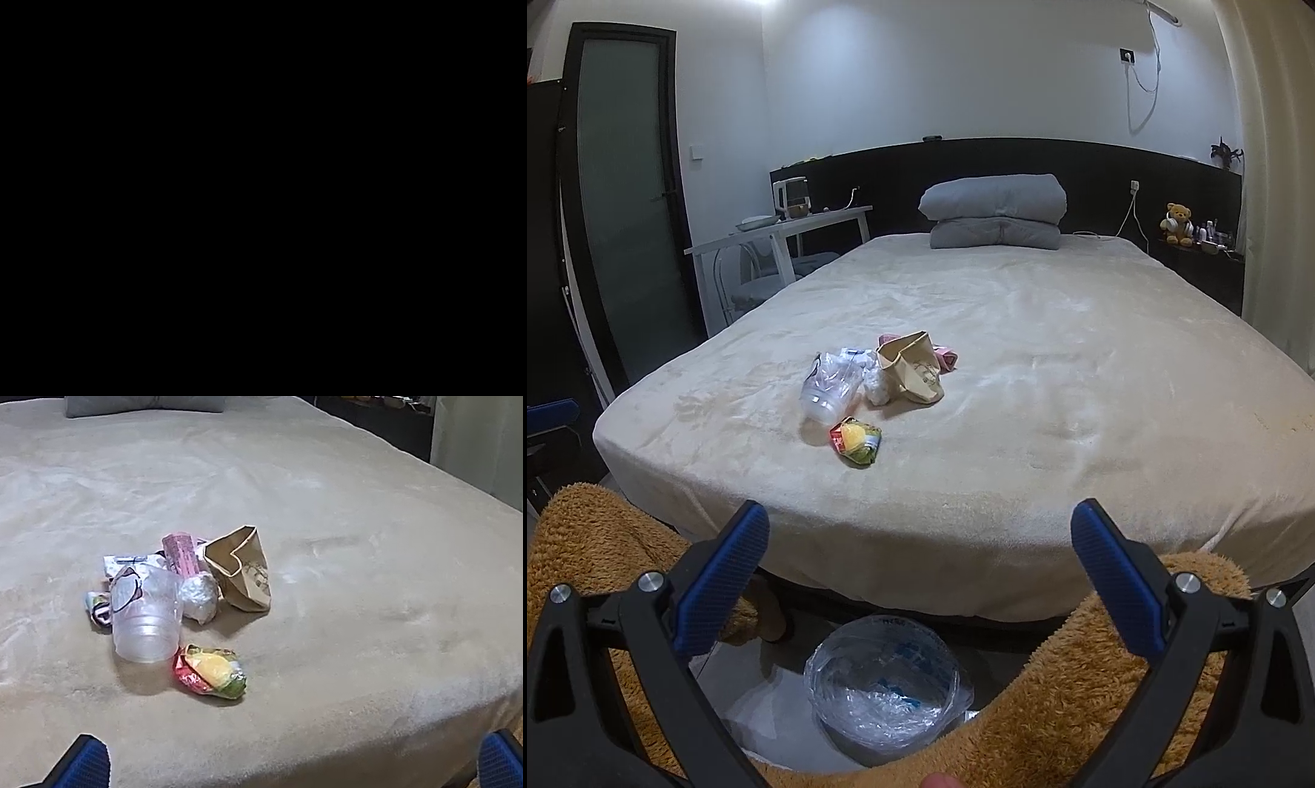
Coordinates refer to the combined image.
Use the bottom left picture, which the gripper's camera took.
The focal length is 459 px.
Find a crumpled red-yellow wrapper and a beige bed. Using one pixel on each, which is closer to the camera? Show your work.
Crumpled red-yellow wrapper: pixel (212, 672), depth ≈ 41.1 cm
Beige bed: pixel (370, 534), depth ≈ 73.6 cm
Comparison: 41.1 < 73.6
Closer: crumpled red-yellow wrapper
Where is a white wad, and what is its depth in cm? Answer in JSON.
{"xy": [199, 591], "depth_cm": 45.9}
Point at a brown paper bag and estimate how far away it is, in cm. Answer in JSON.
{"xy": [240, 567], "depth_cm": 46.9}
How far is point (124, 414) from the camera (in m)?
1.457
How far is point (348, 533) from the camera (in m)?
0.725
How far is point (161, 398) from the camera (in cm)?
151.9
